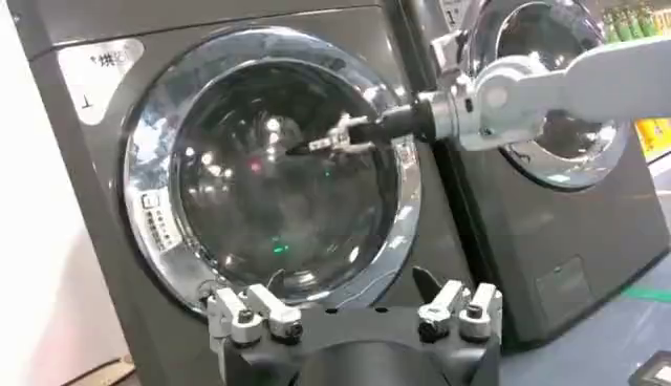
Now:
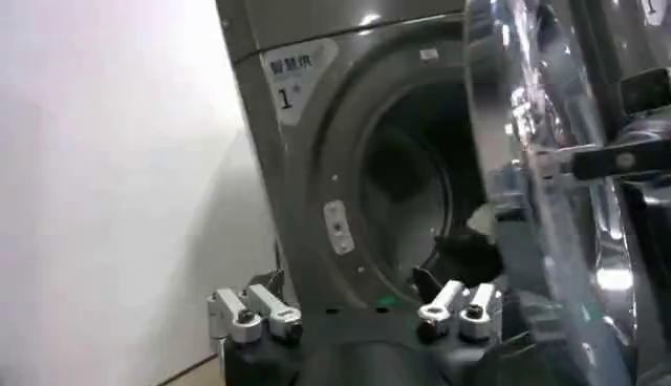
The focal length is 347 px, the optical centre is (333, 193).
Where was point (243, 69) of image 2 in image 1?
[39, 66]
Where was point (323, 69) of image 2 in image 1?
[127, 69]
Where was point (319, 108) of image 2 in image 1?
[123, 107]
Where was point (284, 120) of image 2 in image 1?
[85, 119]
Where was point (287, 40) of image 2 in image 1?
[87, 39]
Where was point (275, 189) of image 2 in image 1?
[79, 189]
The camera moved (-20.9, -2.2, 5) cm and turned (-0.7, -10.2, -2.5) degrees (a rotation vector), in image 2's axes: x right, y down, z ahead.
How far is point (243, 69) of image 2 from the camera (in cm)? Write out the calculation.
Match in image 1: (39, 66)
Lens distortion: small
Corrected for the turn = (39, 66) rotated by (0.7, 10.2, 2.5) degrees = (136, 66)
Disparity in x = 136 − 243 = -107 px
Pixels from centre = 136 − 333 = -197 px
Depth = (focal length × move right − pixels from centre × move ahead) / disparity = (347 × (-20.9) − (-197) × 5) / (-107) = (-7252.3 − (-985)) / (-107) = -6267.3 / (-107) = 58.6 cm
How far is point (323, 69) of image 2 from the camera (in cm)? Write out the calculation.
Match in image 1: (127, 69)
Lens distortion: small
Corrected for the turn = (127, 69) rotated by (0.7, 10.2, 2.5) degrees = (208, 68)
Disparity in x = 208 − 323 = -115 px
Pixels from centre = 208 − 333 = -125 px
Depth = (focal length × move right − pixels from centre × move ahead) / disparity = (347 × (-20.9) − (-125) × 5) / (-115) = (-7252.3 − (-625)) / (-115) = -6627.3 / (-115) = 57.6 cm
